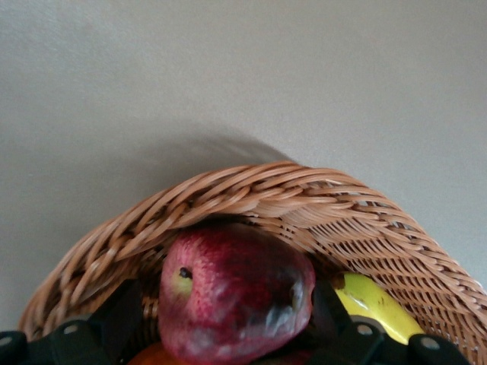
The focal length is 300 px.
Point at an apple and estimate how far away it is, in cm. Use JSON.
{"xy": [237, 287], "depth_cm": 12.7}
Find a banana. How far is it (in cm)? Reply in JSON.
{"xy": [362, 296], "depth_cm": 18.1}
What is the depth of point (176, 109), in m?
0.176
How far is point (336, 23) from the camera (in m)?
0.188
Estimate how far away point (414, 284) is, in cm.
19.5
